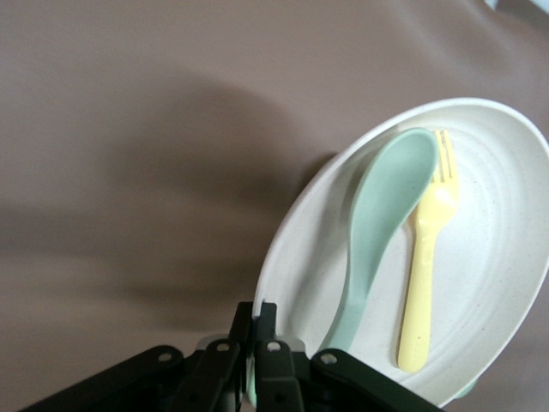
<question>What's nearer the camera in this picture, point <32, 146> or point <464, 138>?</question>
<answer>point <464, 138></answer>
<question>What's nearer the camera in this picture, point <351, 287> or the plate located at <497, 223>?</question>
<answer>point <351, 287></answer>
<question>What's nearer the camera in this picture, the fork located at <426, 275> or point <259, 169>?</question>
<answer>the fork located at <426, 275></answer>
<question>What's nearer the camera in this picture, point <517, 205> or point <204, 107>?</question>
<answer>point <517, 205></answer>
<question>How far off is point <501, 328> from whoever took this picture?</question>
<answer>21.4 centimeters</answer>
